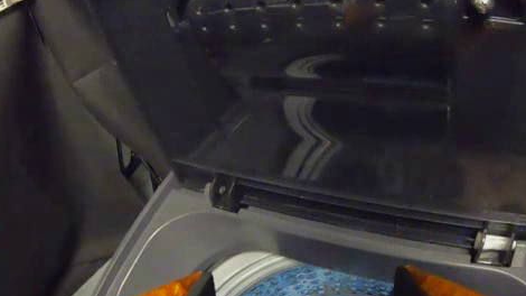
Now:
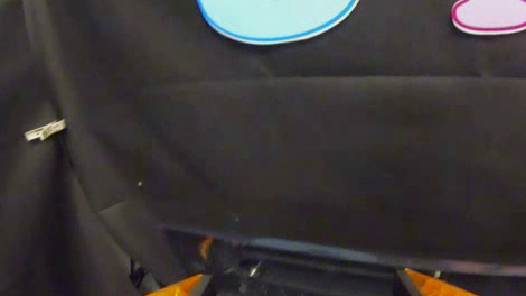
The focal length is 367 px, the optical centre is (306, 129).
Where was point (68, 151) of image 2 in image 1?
[37, 20]
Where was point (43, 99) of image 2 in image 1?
out of view
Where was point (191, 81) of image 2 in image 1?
out of view
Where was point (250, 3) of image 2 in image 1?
out of view
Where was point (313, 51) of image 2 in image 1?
out of view
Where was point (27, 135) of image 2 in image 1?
out of view
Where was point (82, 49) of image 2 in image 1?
out of view
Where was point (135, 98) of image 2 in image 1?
out of view
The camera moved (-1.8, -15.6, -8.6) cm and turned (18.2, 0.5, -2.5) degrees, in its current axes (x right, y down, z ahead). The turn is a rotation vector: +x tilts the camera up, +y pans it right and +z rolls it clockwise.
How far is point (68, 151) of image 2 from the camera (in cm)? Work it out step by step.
Same point in image 1: (37, 20)
Lens distortion: too large to triangulate
Depth by eye ≈ 79.8 cm
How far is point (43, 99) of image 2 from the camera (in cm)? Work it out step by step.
Same point in image 1: out of view, so can't triangulate
Depth by eye ≈ 72.3 cm
